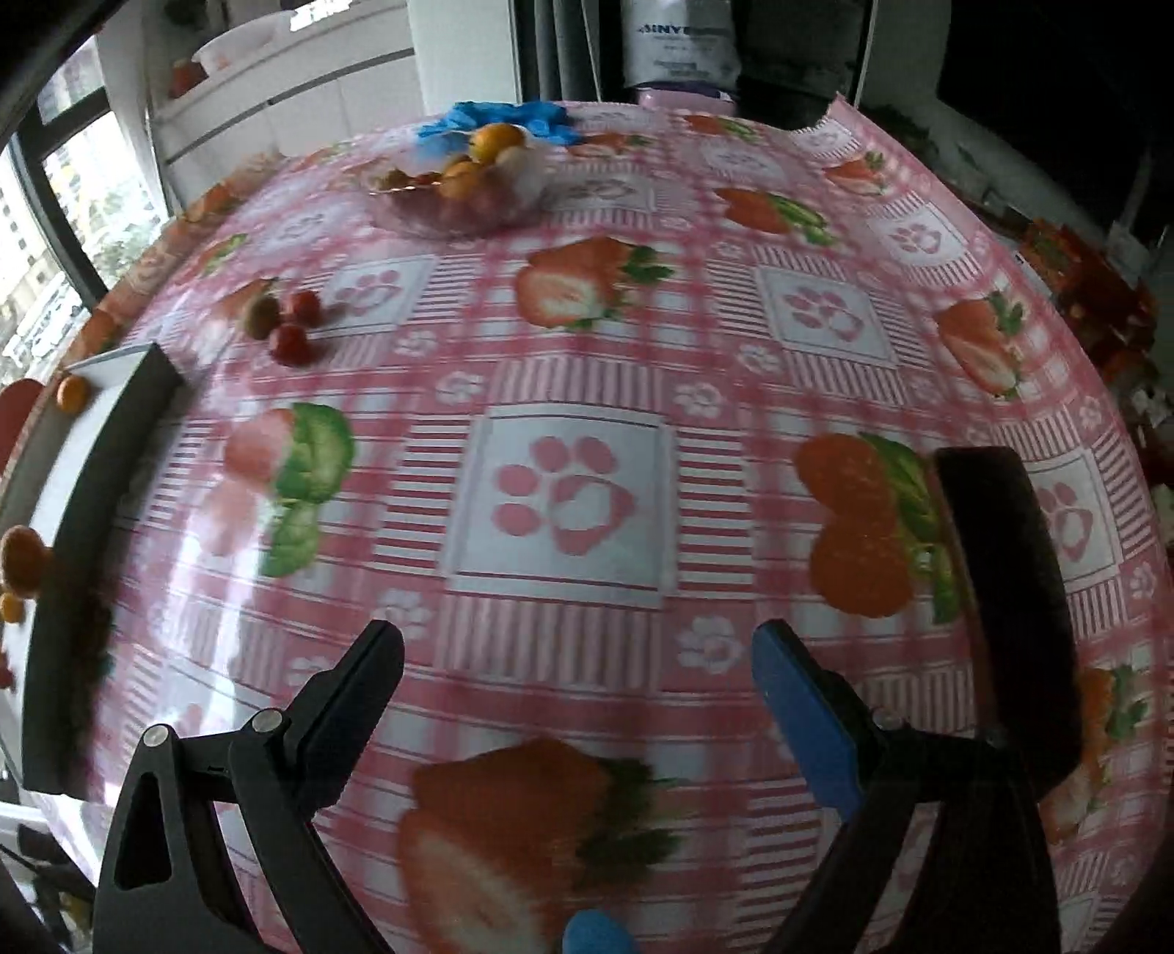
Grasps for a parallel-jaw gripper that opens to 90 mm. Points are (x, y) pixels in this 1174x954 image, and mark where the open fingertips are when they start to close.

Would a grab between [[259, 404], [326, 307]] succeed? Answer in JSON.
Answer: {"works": false, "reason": "blocked"}

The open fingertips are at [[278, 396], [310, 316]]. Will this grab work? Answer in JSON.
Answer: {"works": false, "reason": "blocked"}

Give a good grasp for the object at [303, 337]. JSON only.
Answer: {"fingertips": [[241, 383], [350, 321]]}

